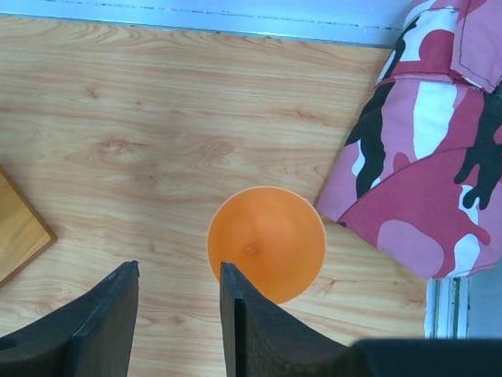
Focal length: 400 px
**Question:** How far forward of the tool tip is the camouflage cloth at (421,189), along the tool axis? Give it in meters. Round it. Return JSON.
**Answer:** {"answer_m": 0.19}

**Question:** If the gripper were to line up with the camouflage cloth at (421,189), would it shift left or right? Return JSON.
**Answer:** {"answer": "right"}

